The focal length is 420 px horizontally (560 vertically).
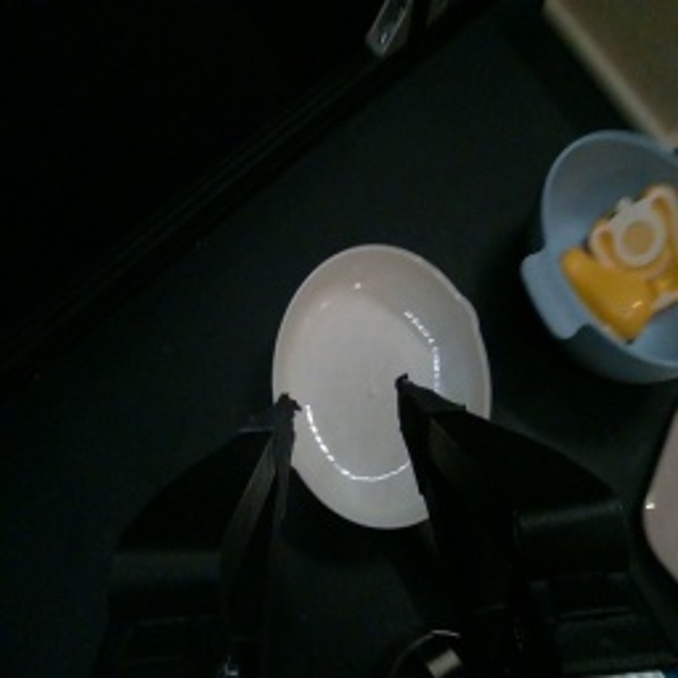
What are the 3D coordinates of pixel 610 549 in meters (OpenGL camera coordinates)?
(0.047, -0.027, -0.072)

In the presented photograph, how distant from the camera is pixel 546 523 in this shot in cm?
7.2

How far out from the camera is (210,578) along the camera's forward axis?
0.226 ft

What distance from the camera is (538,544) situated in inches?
2.81

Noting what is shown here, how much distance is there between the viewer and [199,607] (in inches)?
2.71

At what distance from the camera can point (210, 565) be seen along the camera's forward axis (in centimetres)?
6.9

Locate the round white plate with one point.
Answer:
(372, 319)

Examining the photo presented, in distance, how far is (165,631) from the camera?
6.8cm

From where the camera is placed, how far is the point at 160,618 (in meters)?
0.069

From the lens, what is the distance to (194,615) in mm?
69
